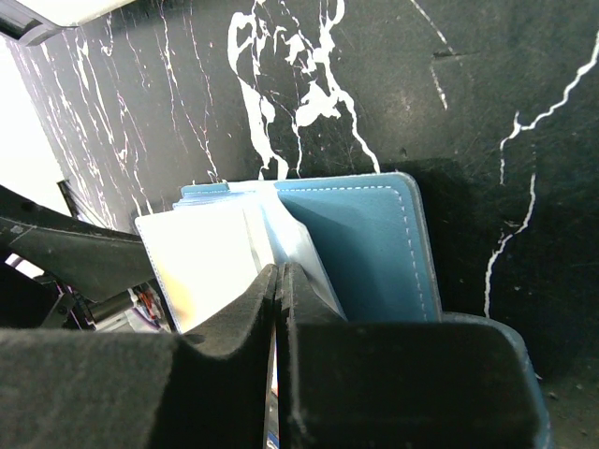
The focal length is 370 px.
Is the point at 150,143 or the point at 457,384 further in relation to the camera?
the point at 150,143

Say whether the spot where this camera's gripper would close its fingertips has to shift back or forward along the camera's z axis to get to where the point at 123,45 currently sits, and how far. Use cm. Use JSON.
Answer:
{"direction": "forward", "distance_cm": 4.6}

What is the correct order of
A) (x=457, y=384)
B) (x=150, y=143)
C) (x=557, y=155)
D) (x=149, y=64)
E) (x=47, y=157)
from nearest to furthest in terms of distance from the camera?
(x=457, y=384), (x=557, y=155), (x=149, y=64), (x=150, y=143), (x=47, y=157)

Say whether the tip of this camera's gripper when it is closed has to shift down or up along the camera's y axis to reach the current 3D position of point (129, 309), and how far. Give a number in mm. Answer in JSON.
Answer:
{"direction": "down", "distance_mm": 81}

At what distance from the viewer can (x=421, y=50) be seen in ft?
0.25

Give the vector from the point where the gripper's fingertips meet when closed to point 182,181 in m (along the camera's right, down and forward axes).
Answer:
(-0.058, -0.043, 0.059)

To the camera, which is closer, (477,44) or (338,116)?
(477,44)

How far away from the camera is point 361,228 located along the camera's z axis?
101 mm

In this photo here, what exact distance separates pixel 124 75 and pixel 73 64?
0.11 metres

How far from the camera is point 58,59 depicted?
0.31 metres

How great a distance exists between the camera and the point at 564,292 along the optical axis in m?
0.07

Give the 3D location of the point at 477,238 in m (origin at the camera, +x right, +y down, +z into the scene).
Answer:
(0.041, 0.003, 0.086)

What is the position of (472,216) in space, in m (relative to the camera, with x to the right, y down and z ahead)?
(0.040, -0.003, 0.084)

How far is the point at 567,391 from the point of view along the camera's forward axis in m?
0.08

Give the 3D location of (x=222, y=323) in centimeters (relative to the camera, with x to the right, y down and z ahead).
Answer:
(-1.8, 2.1, 8.3)

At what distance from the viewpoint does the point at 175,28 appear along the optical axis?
0.488ft

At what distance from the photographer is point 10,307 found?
0.20 metres

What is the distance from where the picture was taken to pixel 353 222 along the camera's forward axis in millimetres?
102

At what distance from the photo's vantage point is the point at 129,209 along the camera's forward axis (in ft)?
1.11

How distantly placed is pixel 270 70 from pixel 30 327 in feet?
0.65

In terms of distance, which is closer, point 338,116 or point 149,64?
point 338,116

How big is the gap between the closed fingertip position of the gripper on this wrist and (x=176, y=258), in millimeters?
46

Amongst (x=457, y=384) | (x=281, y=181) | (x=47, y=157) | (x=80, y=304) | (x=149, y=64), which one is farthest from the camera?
(x=47, y=157)

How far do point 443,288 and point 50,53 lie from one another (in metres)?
0.39

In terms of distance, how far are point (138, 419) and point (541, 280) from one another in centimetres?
8.1

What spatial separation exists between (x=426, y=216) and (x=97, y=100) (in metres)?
0.27
